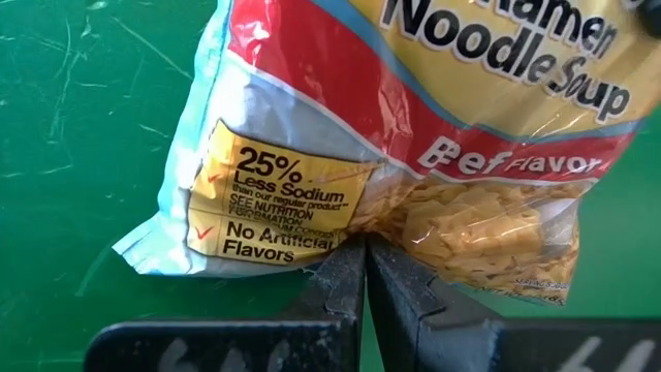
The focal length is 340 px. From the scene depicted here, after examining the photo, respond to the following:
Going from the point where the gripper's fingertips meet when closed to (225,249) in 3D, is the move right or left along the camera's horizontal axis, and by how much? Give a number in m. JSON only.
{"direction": "left", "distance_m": 0.037}

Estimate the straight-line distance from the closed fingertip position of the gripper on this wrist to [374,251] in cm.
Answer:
2.0

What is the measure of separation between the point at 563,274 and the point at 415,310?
0.249 feet

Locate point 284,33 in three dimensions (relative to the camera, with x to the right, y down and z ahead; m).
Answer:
(-0.010, -0.031, 0.067)

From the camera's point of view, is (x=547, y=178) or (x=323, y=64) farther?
(x=547, y=178)

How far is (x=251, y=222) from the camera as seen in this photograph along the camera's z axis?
8.4cm

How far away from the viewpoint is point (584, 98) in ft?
0.267

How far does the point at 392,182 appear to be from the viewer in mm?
86

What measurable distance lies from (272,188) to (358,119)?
0.026 m

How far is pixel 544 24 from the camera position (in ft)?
0.225

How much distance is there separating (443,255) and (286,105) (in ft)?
0.207

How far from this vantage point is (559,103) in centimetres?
8.1

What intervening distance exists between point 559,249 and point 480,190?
34mm

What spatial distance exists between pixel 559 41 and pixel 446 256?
6.1cm

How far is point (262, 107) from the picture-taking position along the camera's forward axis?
0.071m

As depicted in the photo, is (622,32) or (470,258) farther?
(470,258)

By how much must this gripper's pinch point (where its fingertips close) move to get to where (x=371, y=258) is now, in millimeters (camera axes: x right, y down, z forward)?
(0, 0, -19)

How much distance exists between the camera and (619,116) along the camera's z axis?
0.085 metres

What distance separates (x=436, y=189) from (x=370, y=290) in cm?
3.4

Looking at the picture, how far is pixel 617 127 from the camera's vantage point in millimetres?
87

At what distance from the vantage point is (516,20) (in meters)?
0.067

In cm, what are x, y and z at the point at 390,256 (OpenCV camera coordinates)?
(1.5, 1.7, 8.5)

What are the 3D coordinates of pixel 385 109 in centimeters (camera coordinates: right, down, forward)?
(1.2, -1.8, 7.6)

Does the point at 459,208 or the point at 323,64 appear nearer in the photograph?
the point at 323,64
